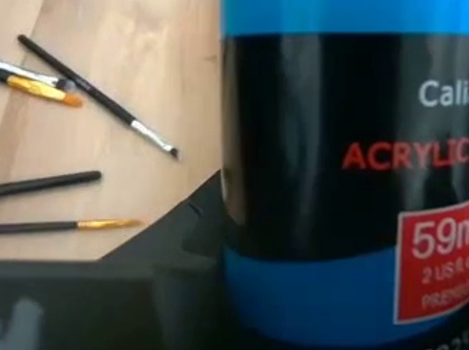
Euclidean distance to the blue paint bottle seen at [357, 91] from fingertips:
58 mm.
